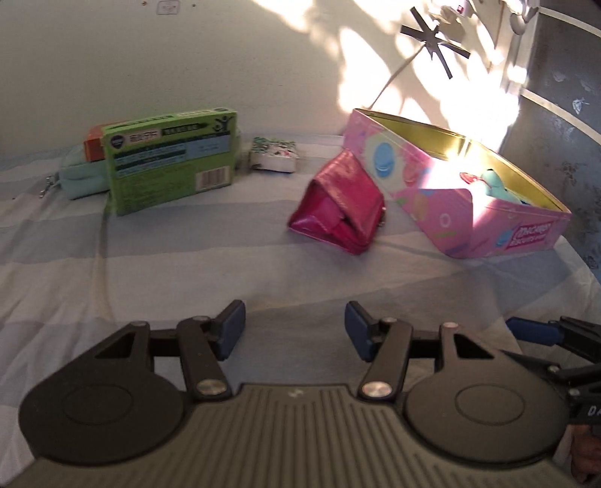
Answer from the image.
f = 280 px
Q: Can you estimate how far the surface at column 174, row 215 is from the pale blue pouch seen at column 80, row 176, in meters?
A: 0.119 m.
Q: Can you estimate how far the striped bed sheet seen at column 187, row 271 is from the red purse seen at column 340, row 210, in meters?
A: 0.122 m.
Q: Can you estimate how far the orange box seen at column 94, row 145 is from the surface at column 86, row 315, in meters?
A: 0.167 m.
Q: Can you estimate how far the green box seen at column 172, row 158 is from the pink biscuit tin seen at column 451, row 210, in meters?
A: 0.261 m.
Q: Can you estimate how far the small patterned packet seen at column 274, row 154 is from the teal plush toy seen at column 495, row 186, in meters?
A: 0.264 m.
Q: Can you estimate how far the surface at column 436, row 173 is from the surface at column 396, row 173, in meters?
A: 0.068 m.
